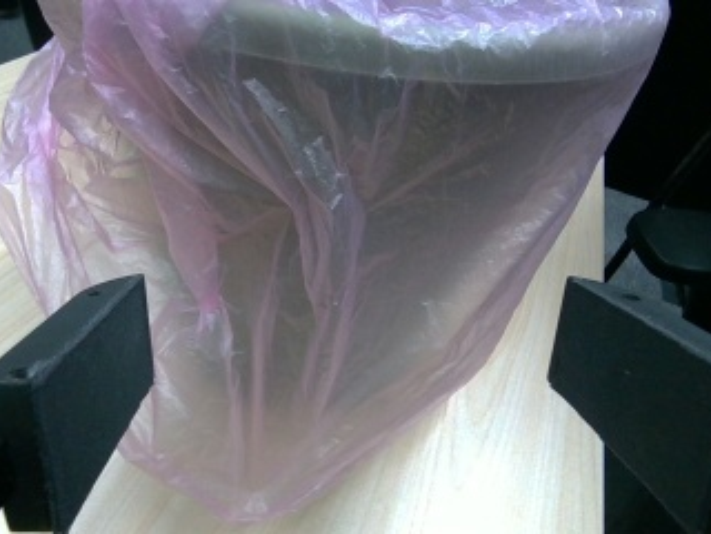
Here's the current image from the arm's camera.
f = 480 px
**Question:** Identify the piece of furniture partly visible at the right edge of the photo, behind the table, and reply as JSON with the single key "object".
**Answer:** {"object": "chair"}

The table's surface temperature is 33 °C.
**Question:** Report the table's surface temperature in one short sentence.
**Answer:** The table's surface temperature is 33 °C.

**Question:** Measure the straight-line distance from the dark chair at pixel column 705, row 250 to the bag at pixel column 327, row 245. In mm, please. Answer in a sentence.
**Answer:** Between the dark chair at pixel column 705, row 250 and the bag at pixel column 327, row 245, the distance is 448 mm.

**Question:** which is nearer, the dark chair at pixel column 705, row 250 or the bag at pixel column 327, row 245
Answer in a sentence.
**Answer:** In the depth comparison of the dark chair at pixel column 705, row 250 and the bag at pixel column 327, row 245, the closer one is the bag.

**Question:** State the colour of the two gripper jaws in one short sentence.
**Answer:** The gripper jaws are black.

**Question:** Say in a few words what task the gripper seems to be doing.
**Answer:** Handling a bin with a plastic liner

